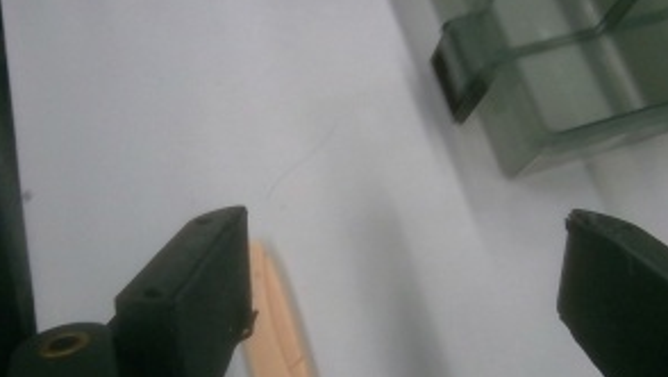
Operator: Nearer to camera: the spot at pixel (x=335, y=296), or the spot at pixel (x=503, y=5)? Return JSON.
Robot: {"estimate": "spot at pixel (x=335, y=296)"}
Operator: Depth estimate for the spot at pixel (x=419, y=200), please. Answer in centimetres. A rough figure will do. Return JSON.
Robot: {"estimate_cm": 17}
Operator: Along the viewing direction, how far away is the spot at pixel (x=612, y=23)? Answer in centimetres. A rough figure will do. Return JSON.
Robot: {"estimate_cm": 18}
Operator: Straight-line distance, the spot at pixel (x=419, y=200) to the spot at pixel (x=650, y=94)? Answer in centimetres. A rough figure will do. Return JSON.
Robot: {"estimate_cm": 10}
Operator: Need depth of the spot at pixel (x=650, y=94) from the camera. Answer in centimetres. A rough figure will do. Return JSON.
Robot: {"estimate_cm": 18}
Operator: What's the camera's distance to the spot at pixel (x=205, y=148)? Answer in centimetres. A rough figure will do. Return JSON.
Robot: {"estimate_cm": 18}
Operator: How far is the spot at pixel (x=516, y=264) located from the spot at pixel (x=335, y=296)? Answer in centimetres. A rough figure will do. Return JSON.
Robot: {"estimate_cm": 6}
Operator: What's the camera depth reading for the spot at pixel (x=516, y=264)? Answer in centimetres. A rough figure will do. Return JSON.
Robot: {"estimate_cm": 16}
